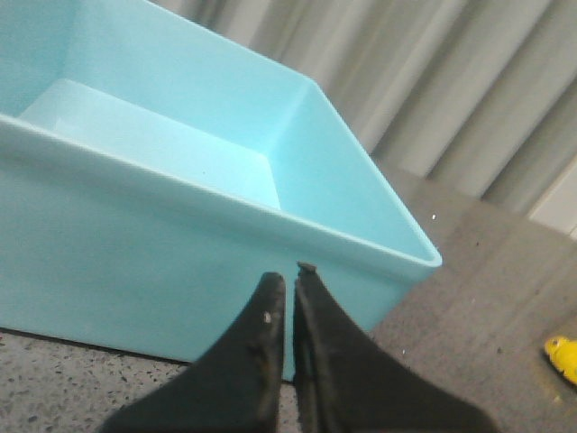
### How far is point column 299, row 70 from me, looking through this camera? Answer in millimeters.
655mm

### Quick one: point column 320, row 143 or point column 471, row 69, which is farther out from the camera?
point column 471, row 69

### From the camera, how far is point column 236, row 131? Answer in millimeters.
463mm

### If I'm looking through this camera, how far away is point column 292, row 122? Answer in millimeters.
451mm

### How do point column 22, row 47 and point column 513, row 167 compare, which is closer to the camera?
point column 22, row 47

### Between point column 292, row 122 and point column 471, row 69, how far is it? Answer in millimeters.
371mm

